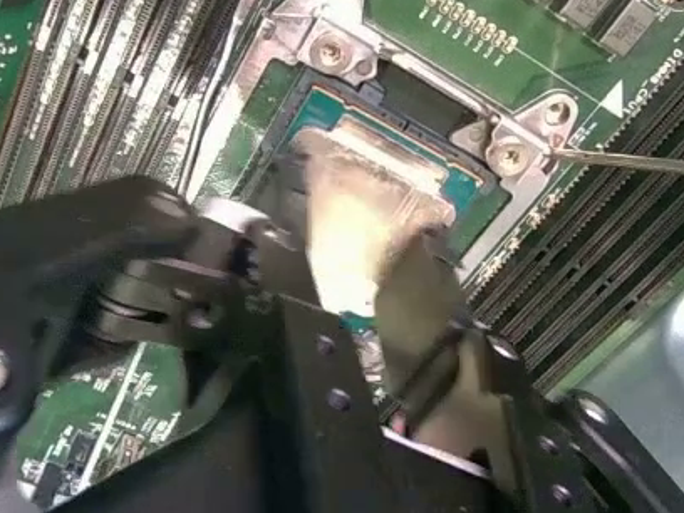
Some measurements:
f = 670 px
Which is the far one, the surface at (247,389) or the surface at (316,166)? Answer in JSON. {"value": "surface at (316,166)"}
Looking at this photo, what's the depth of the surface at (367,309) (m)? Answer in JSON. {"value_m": 0.159}
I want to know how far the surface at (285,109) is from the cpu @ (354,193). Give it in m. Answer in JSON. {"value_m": 0.024}
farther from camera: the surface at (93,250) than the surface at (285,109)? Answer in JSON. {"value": false}
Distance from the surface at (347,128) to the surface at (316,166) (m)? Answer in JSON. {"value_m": 0.011}
